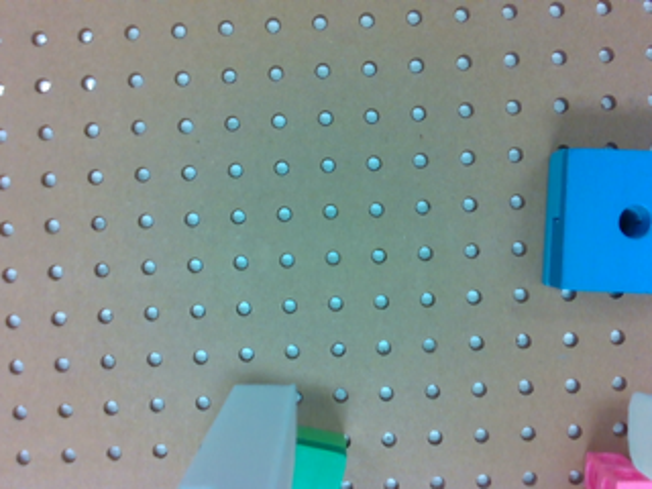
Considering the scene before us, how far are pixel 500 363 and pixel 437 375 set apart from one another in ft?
0.115

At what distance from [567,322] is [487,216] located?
7.2 centimetres

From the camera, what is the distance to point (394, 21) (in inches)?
13.29

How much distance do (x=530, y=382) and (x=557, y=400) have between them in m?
0.017

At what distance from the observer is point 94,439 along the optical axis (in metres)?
0.347

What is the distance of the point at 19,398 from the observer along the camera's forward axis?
0.347 m

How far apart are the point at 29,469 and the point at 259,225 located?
18.6 cm

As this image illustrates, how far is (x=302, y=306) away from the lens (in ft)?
1.125

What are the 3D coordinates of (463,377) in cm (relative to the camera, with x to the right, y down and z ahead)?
(7.5, 7.4, 34.4)

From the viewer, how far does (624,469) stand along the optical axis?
0.321 m

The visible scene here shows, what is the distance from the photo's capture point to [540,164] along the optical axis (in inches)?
13.36

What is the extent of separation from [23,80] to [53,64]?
0.019 metres

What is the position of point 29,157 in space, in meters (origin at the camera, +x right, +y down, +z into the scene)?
(-0.162, -0.046, 0.342)

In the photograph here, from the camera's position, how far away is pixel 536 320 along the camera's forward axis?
1.123 ft

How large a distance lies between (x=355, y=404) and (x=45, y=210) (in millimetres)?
199

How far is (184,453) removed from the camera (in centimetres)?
34.7

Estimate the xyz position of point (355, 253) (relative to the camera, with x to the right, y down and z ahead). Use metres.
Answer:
(0.015, 0.006, 0.342)

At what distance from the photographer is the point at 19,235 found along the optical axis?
0.343m
